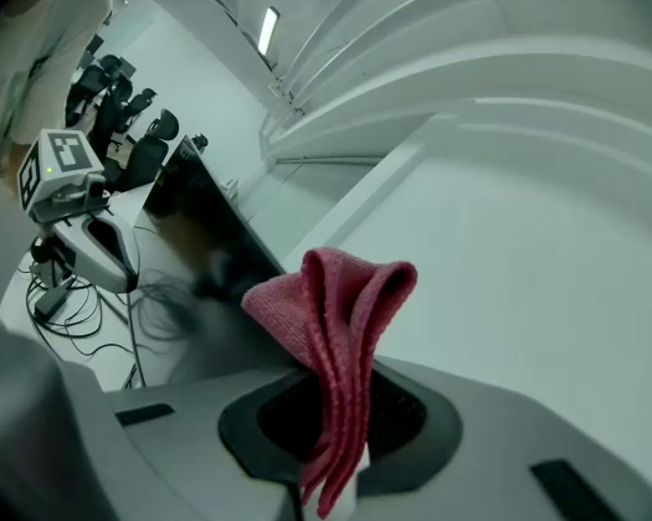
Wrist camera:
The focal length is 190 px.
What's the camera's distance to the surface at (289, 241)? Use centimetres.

103.5 centimetres

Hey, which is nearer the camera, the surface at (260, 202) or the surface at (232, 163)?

the surface at (260, 202)

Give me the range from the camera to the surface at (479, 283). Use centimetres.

18.3 centimetres

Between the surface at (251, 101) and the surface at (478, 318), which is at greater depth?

the surface at (251, 101)

